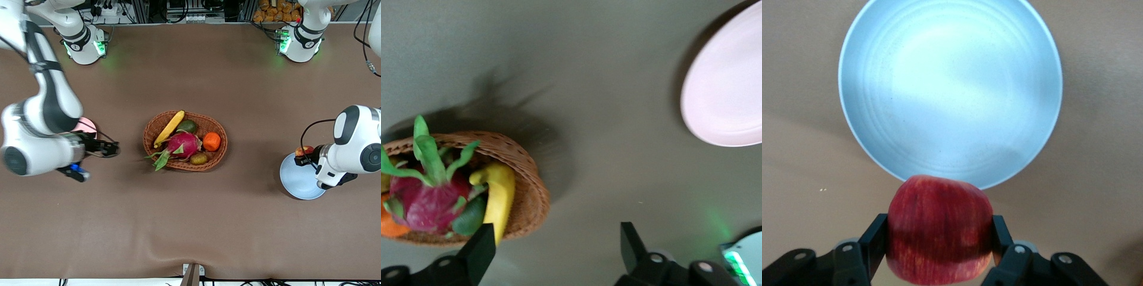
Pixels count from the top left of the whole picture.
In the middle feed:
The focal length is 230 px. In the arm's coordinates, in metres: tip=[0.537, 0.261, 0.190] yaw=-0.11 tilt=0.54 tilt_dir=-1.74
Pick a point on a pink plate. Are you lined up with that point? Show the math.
Pink plate: at (729, 95)
Going straight down, the gripper lands at: (568, 101)
Gap right in the image ~ 0.216 m
Gap up in the image ~ 0.013 m
Image right, in the arm's axes = (cos(yaw), sin(yaw)) = (cos(-0.11), sin(-0.11)) = (0.994, -0.110)
Image up, in the arm's axes = (-sin(yaw), cos(yaw)) = (0.110, 0.994)
Move = gap right * image right + gap up * image up = 0.216 * (0.994, -0.110) + 0.013 * (0.110, 0.994) = (0.216, -0.011) m
Goal = tip + move = (0.537, 0.261) + (0.216, -0.011) = (0.753, 0.250) m
Distance to move = sqrt(0.216**2 + (-0.011)**2) = 0.216 m
Lined up (within 0.02 m)? 0.216 >= 0.02, so no
